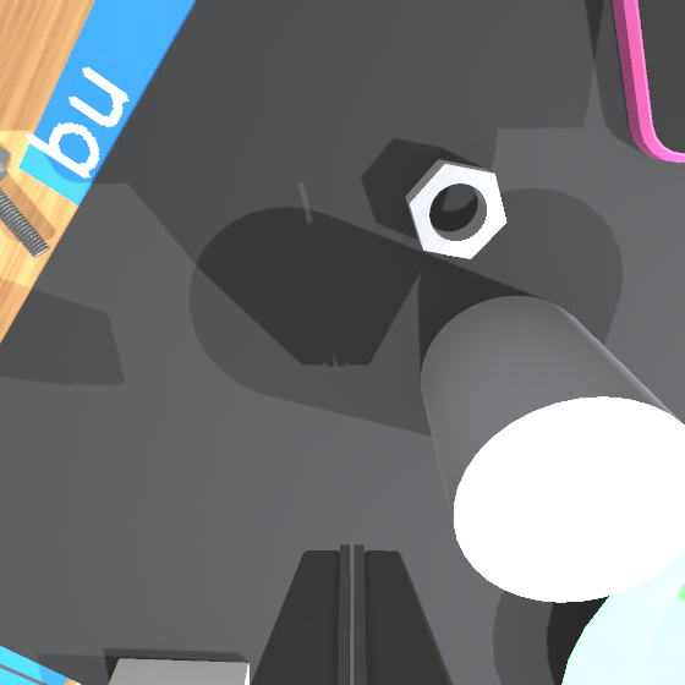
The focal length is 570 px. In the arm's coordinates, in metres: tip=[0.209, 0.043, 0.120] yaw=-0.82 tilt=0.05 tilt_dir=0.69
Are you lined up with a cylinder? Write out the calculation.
Cylinder: pixel (552, 454)
Spot straight below the gripper: (351, 416)
Gap right in the picture ≈ 0.035 m
Gap up in the picture ≈ 0.024 m (measured parallel to the ground, though from here the point appears below the landing spot)
Picture right, in the arm's axes = (cos(yaw), sin(yaw)) = (cos(-0.82), sin(-0.82)) = (0.682, -0.731)
Picture up, in the arm's axes = (-sin(yaw), cos(yaw)) = (0.731, 0.682)
Move = gap right × picture right + gap up × picture up = 0.035 × (0.682, -0.731) + 0.024 × (0.731, 0.682) = (0.041, -0.009) m
Target = tip + move = (0.209, 0.043) + (0.041, -0.009) = (0.250, 0.034) m
Length of the move = √(0.041² + (-0.009)²) = 0.042 m
Lined up (within 0.02 m)? 0.042 ≥ 0.02, so no
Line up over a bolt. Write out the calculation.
Bolt: pixel (20, 223)
Spot straight below the gripper: (351, 416)
Gap right in the picture ≈ -0.076 m
Gap up in the picture ≈ 0.055 m
Picture right, in the arm's axes = (cos(yaw), sin(yaw)) = (cos(-0.82), sin(-0.82)) = (0.682, -0.731)
Picture up, in the arm's axes = (-sin(yaw), cos(yaw)) = (0.731, 0.682)
Move = gap right × picture right + gap up × picture up = -0.076 × (0.682, -0.731) + 0.055 × (0.731, 0.682) = (-0.012, 0.093) m
Target = tip + move = (0.209, 0.043) + (-0.012, 0.093) = (0.197, 0.136) m
Length of the move = √((-0.012)² + 0.093²) = 0.094 m
Lined up before moving (within 0.02 m)? 0.094 ≥ 0.02, so no
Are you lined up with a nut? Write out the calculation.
Nut: pixel (481, 220)
Spot straight below the gripper: (351, 416)
Gap right in the picture ≈ 0.030 m
Gap up in the picture ≈ 0.056 m
Picture right, in the arm's axes = (cos(yaw), sin(yaw)) = (cos(-0.82), sin(-0.82)) = (0.682, -0.731)
Picture up, in the arm's axes = (-sin(yaw), cos(yaw)) = (0.731, 0.682)
Move = gap right × picture right + gap up × picture up = 0.030 × (0.682, -0.731) + 0.056 × (0.731, 0.682) = (0.061, 0.016) m
Target = tip + move = (0.209, 0.043) + (0.061, 0.016) = (0.270, 0.059) m
Length of the move = √(0.061² + 0.016²) = 0.063 m
Lined up (within 0.02 m)? 0.063 ≥ 0.02, so no
